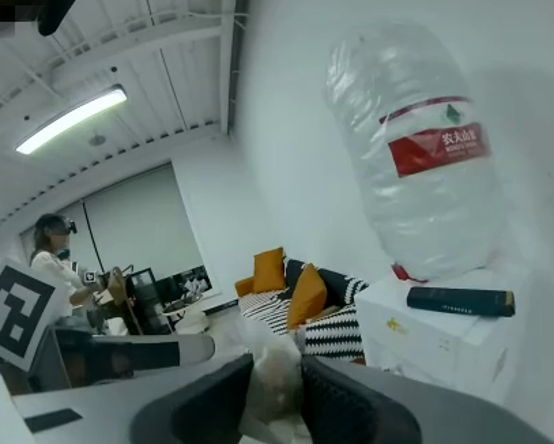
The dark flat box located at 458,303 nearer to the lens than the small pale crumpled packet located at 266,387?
nope

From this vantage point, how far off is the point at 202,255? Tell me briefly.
Maybe 9.7 feet.

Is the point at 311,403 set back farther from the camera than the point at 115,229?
nope

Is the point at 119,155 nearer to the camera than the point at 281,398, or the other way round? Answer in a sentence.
The point at 281,398 is nearer.

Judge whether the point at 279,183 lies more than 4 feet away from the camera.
yep

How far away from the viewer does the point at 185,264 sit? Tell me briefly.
Close to 9.9 feet.

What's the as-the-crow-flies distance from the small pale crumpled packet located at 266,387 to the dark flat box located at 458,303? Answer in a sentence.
The distance is about 1.0 feet.

